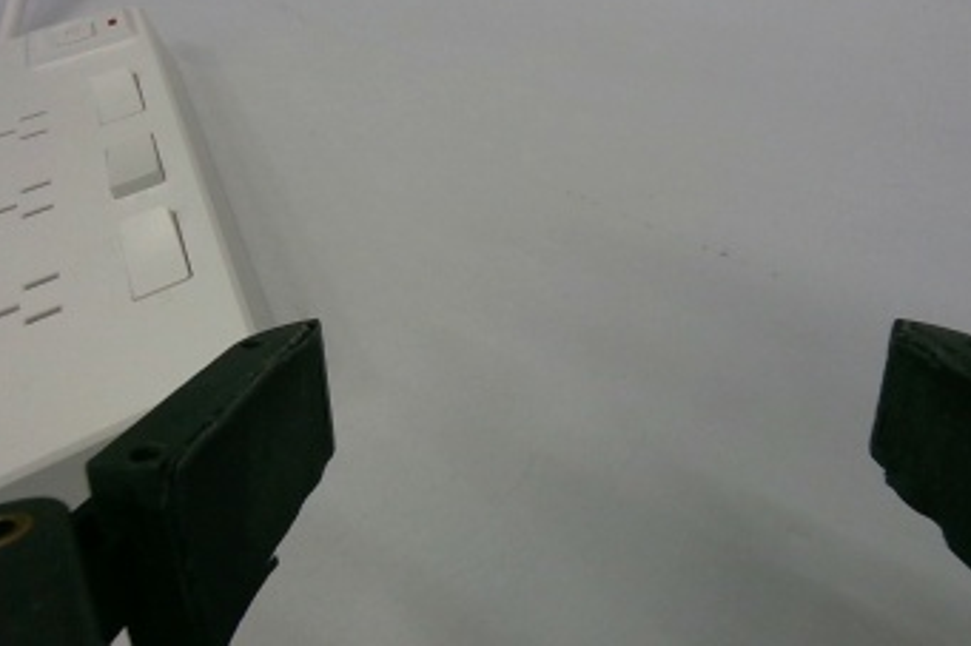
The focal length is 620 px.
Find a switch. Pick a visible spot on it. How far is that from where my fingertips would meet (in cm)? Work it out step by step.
Where the fingertips would meet: at (594, 340), depth ≈ 11.2 cm
Switch: at (149, 234), depth ≈ 15.8 cm
Ahead = object depth − fingertip depth = 15.8 − 11.2 = 4.6 cm
Right of the fingertips ≈ -11.1 cm
Down from the fingertips ≈ -2.4 cm
Straight-line distance = √(ahead² + right² + down²) = √(4.6² + (-11.1)² + (-2.4)²) = 12.3 cm
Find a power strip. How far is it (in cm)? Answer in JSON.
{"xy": [101, 288], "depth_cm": 14.7}
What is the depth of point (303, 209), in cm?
19.8
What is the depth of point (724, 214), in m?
0.182
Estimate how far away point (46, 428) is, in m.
0.124
